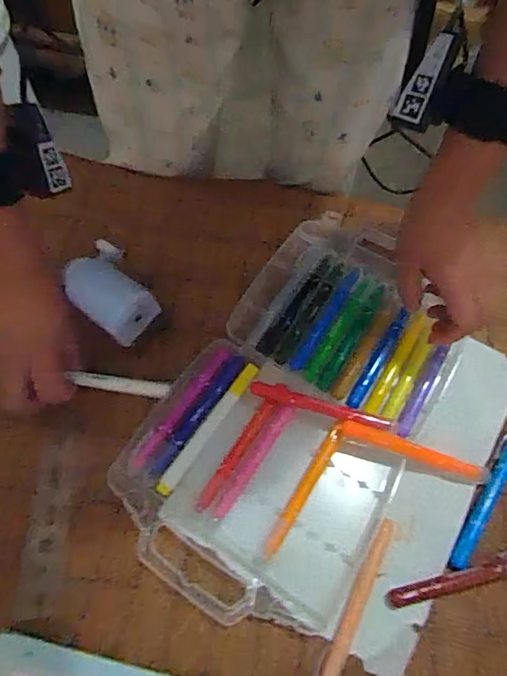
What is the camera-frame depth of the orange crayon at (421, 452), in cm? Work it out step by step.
Edges: (339, 424), (484, 476)
True span across the line of sight ~ 12.9 cm
Span in the image = sqrt((484 - 339)**2 + (476 - 424)**2) = 154 px
Focal length ~ 470 px
Distance = focal length * true span / span in the image = 470 * 12.9 / 154 = 39.4 cm
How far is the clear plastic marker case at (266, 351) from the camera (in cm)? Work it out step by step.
Edges: (386, 228), (226, 625)
True span across the line of sight ~ 38.4 cm
Span in the image = sqrt((386 - 226)**2 + (625 - 228)**2) = 428 px
Distance = focal length * true span / span in the image = 470 * 38.4 / 428 = 42.2 cm
